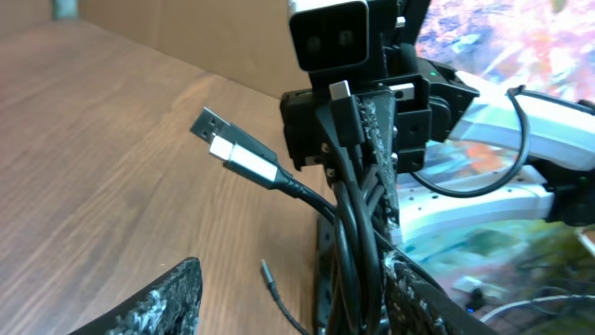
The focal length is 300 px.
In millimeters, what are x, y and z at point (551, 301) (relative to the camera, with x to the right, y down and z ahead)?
(889, 470, 1050)

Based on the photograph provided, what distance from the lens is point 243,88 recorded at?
883 millimetres

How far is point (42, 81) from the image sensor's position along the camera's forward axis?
0.58 m

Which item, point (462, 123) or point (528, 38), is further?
point (528, 38)

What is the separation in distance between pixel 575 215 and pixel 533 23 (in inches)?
25.02

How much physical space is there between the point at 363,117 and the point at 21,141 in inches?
21.81

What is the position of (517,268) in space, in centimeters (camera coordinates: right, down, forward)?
(98.5, 45.2, 134.5)

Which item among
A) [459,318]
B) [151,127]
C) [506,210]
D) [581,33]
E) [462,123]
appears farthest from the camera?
[581,33]

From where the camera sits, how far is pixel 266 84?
89.2cm

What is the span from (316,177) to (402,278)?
0.62 metres

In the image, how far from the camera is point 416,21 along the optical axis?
0.805ft

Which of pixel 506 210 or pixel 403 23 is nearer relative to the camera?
pixel 403 23

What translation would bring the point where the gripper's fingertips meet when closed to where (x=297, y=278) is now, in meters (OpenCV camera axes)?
(-0.001, 0.142, 0.385)

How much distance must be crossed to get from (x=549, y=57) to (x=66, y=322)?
1.14 metres

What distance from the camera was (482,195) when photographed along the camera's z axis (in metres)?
0.38

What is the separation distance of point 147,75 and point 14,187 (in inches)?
16.30

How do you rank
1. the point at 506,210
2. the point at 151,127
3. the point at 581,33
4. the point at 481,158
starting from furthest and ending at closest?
the point at 481,158 → the point at 581,33 → the point at 151,127 → the point at 506,210

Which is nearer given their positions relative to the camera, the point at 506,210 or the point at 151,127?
the point at 506,210

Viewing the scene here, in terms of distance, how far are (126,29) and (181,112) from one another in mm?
363

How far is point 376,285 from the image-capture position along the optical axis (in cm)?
9.7

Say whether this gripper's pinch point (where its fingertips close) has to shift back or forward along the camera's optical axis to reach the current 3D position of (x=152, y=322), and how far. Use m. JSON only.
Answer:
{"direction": "back", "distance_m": 0.033}

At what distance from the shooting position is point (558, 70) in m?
0.82

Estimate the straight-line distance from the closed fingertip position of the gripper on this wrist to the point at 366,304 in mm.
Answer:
27

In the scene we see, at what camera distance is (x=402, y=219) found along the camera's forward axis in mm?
384

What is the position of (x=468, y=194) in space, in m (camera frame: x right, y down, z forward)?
(0.207, 0.033, 0.367)

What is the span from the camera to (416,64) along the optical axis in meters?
0.26

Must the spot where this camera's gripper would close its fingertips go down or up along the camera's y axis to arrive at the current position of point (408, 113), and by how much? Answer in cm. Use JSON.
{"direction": "up", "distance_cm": 7.0}
